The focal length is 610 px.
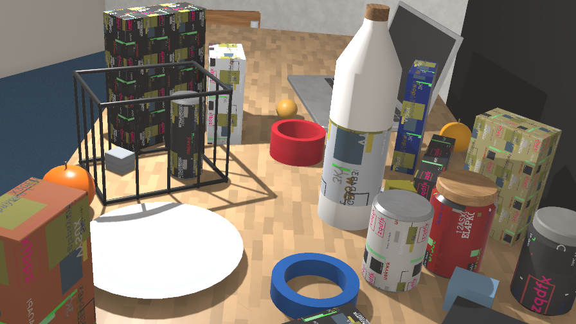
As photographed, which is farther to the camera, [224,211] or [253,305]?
[224,211]

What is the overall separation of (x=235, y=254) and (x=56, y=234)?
26.9 cm

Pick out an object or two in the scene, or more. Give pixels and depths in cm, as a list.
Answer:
- box [146, 47]: 98.6 cm
- block [119, 160]: 95.7 cm

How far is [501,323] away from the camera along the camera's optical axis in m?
0.671

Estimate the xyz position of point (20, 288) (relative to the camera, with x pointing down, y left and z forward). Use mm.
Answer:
(109, 230, 526)

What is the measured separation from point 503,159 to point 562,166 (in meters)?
0.441

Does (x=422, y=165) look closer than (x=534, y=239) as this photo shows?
No

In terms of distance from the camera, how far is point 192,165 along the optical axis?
0.959m

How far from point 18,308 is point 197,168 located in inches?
16.85

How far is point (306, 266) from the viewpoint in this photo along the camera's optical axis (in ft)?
2.523

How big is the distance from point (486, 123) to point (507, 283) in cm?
21.9

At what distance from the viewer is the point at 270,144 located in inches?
42.21

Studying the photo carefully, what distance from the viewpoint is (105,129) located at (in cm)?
111.5

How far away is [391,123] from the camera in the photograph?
2.735 ft

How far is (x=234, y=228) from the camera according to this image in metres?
0.826

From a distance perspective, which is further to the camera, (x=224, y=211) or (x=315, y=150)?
(x=315, y=150)

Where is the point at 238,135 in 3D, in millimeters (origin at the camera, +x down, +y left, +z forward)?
(-48, 89, 1098)

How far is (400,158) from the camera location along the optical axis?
1053 mm
